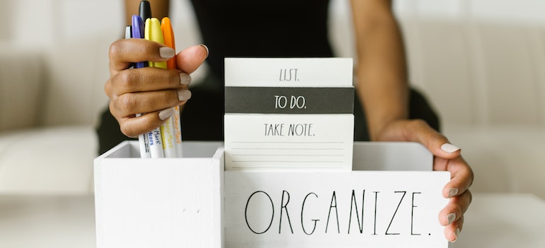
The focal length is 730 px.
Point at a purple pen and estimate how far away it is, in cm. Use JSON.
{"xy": [138, 35], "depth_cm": 58.5}
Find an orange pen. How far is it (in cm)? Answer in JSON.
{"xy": [172, 65], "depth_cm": 59.7}
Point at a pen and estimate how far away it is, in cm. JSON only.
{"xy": [141, 64], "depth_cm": 59.2}
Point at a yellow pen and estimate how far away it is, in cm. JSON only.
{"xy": [168, 125], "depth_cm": 59.6}
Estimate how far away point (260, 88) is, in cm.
58.5
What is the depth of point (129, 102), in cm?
59.9
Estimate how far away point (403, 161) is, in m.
0.697
